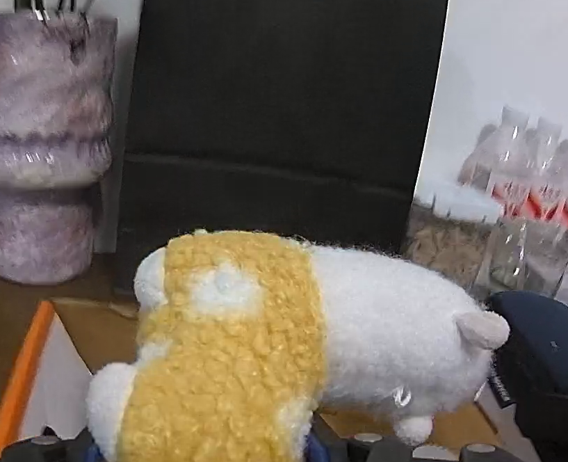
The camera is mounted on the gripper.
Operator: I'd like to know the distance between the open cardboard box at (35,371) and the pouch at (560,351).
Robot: ~23.5 cm.
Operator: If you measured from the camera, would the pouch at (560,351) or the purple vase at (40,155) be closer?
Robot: The pouch.
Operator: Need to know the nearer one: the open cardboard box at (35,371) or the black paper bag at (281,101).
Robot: The open cardboard box.
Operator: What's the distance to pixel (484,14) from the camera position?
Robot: ~53.4 cm.
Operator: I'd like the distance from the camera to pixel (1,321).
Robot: ~36.7 cm.
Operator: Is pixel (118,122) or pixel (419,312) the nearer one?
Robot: Pixel (419,312).
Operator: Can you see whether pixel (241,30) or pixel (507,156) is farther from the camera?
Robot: Pixel (507,156).
